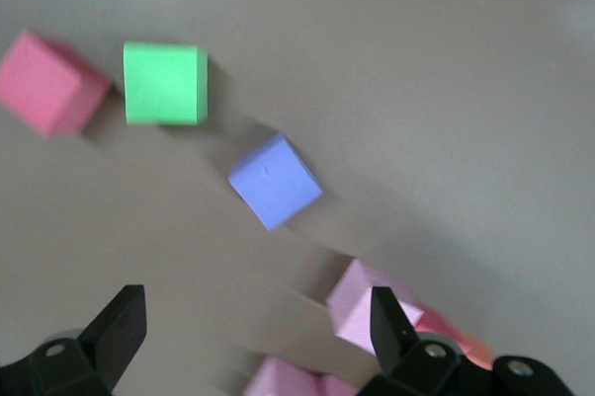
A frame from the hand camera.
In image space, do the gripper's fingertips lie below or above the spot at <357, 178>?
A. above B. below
B
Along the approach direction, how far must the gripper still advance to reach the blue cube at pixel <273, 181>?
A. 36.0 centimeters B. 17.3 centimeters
B
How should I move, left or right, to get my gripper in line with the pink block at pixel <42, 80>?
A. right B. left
B
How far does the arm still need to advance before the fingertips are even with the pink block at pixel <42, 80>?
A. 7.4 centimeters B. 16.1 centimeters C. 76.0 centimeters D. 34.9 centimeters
B
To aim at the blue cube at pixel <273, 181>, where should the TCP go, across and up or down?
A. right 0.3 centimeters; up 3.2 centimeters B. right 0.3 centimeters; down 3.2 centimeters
A
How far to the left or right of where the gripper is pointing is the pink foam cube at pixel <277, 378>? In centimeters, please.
Right 0.5 centimeters
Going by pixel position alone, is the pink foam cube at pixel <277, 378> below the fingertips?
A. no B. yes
B
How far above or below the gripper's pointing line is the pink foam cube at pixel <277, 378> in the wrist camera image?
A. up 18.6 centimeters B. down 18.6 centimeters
B
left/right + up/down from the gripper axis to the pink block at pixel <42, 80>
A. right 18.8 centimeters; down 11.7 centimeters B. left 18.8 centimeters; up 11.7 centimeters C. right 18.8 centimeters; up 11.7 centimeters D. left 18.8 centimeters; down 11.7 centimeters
B
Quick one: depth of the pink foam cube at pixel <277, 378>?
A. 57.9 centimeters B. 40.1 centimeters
B
